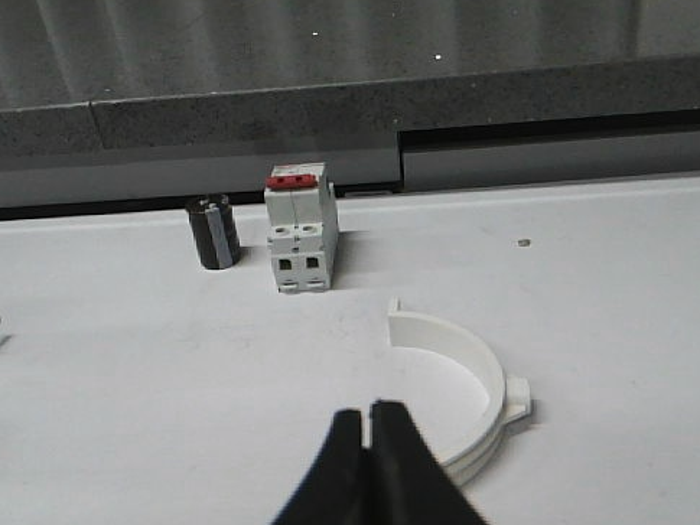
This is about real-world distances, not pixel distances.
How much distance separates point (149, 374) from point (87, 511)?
0.10 m

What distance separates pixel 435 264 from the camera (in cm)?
47.8

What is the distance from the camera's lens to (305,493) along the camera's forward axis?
87 mm

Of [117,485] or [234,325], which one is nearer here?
[117,485]

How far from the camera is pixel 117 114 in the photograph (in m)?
0.54

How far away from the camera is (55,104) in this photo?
1.799 ft

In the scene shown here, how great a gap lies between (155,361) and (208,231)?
107mm

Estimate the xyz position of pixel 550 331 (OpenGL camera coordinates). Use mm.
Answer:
(114, -39, -403)

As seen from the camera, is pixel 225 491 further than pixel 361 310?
No

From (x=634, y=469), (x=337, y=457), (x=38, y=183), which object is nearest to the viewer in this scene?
(x=337, y=457)

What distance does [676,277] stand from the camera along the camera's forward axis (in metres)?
0.43

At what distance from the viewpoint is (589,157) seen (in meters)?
0.55

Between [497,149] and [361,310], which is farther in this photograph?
[497,149]

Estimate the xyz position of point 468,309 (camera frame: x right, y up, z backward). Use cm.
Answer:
(7.2, -2.9, -43.1)

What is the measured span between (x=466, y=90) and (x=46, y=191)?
1.171 feet

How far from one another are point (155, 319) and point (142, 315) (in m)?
0.01

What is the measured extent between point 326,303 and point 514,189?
0.20 m

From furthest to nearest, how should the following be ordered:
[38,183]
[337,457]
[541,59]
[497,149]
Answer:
1. [38,183]
2. [497,149]
3. [541,59]
4. [337,457]

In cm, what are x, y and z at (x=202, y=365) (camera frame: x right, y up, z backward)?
(-8.5, -6.0, -41.3)

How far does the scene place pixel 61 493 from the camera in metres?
0.34

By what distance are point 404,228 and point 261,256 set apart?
107 millimetres

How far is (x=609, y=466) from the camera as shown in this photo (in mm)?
314

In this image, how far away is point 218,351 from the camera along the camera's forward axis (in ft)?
1.39
